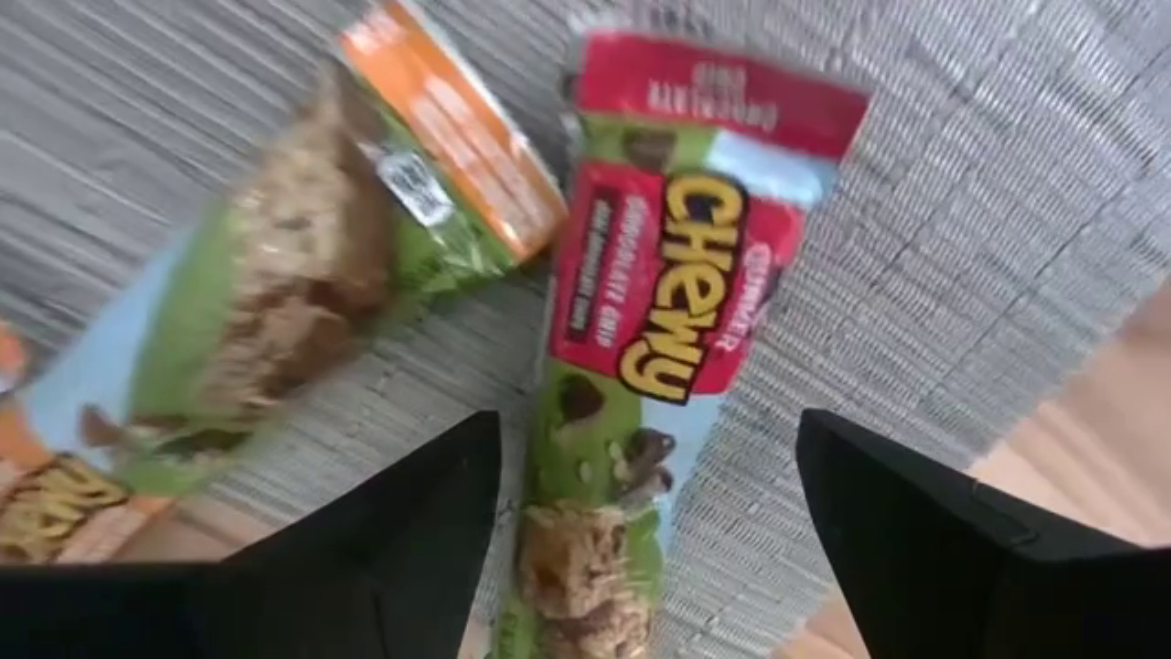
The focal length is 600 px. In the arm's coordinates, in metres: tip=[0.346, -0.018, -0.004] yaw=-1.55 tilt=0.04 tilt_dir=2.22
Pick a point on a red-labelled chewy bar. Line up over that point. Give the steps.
Red-labelled chewy bar: pixel (644, 412)
Going straight down, the gripper lands at: (652, 432)
Offset right in the image ≈ -0.003 m
Offset up in the image ≈ 0.012 m
Image right, in the arm's axes = (cos(yaw), sin(yaw)) = (cos(-1.55), sin(-1.55)) = (0.021, -1.000)
Image up, in the arm's axes = (-sin(yaw), cos(yaw)) = (1.000, 0.021)
Move = offset right × image right + offset up × image up = -0.003 × (0.021, -1.000) + 0.012 × (1.000, 0.021) = (0.012, 0.003) m
Goal = tip + move = (0.346, -0.018) + (0.012, 0.003) = (0.358, -0.015) m
Distance to move = √(0.012² + 0.003²) = 0.012 m
Already lined up (within 0.02 m)? 0.012 < 0.02, so yes
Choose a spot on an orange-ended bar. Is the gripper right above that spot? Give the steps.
Orange-ended bar: pixel (300, 301)
Going straight down, the gripper lands at: (652, 432)
Offset right in the image ≈ -0.055 m
Offset up in the image ≈ 0.028 m
Image right, in the arm's axes = (cos(yaw), sin(yaw)) = (cos(-1.55), sin(-1.55)) = (0.021, -1.000)
Image up, in the arm's axes = (-sin(yaw), cos(yaw)) = (1.000, 0.021)
Move = offset right × image right + offset up × image up = -0.055 × (0.021, -1.000) + 0.028 × (1.000, 0.021) = (0.027, 0.056) m
Goal = tip + move = (0.346, -0.018) + (0.027, 0.056) = (0.373, 0.038) m
Distance to move = √(0.027² + 0.056²) = 0.062 m
Lined up (within 0.02 m)? 0.062 ≥ 0.02, so no
